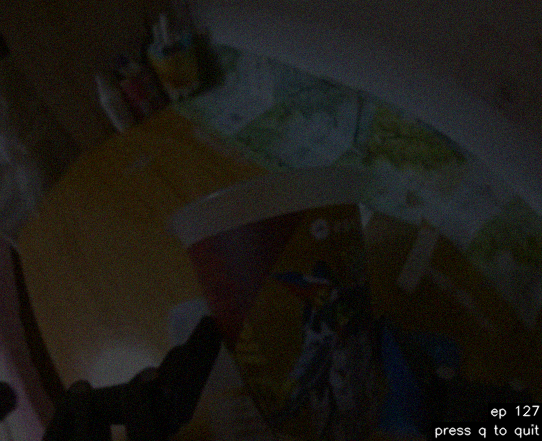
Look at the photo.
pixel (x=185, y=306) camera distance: 229 millimeters
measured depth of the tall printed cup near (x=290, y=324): 80 millimeters
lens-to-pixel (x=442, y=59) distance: 172 millimeters
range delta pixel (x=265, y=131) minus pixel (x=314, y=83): 73 millimeters
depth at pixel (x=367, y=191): 318 millimeters
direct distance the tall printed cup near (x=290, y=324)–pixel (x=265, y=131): 352 millimeters
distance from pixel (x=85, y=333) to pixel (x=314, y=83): 450 millimeters
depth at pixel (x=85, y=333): 275 millimeters
